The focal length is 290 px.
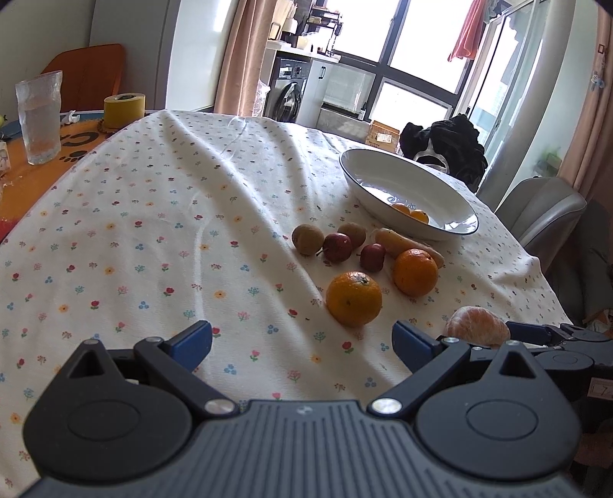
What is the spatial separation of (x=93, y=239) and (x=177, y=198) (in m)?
0.097

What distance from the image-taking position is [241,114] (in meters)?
1.235

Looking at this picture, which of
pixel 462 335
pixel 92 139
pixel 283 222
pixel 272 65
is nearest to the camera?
pixel 462 335

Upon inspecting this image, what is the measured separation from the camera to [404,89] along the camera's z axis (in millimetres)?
2391

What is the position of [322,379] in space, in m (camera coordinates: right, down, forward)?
(0.011, 0.076, 0.164)

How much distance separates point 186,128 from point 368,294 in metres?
0.385

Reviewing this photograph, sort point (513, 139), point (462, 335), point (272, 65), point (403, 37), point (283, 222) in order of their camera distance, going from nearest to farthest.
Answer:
point (462, 335), point (283, 222), point (513, 139), point (272, 65), point (403, 37)

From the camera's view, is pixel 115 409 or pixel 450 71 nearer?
pixel 115 409

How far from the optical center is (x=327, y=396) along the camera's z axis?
0.510 ft

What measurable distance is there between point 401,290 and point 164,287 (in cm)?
19.5

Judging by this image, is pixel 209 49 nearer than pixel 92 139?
No

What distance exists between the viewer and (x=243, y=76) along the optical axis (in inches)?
42.61

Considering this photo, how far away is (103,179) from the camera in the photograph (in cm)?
25.6

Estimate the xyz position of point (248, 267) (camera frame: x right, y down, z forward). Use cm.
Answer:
(-4.3, 0.9, 22.3)

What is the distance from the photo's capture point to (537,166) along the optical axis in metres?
1.020

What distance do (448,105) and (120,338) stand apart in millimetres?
3067

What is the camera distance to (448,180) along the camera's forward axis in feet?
1.871

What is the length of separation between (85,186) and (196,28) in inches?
35.56

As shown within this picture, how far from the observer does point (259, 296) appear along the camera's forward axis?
20.4 cm

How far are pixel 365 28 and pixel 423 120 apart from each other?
3.740 feet

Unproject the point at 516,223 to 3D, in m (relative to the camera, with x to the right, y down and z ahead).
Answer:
(0.986, -0.150, 1.046)

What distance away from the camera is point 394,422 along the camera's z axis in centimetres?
5.3

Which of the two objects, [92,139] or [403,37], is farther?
[403,37]
